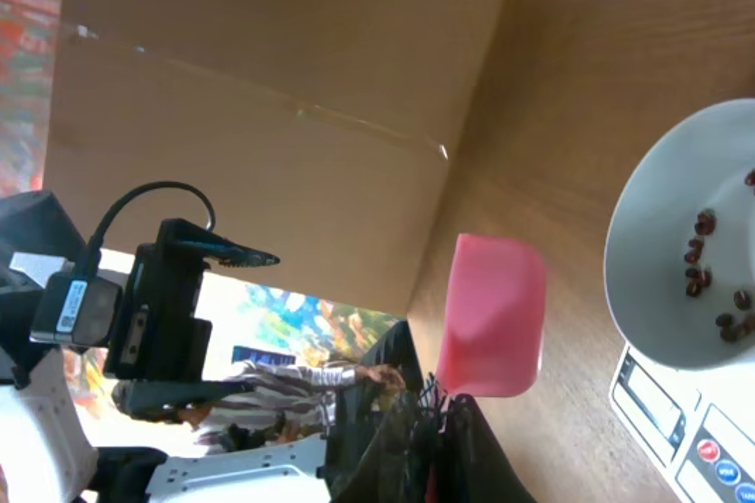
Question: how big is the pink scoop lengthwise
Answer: Roughly 3.8 cm.

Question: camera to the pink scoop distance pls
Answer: Roughly 10.6 cm.

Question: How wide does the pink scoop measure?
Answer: Roughly 2.3 cm.

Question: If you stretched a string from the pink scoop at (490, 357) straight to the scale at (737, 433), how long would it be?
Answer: Roughly 19.3 cm.

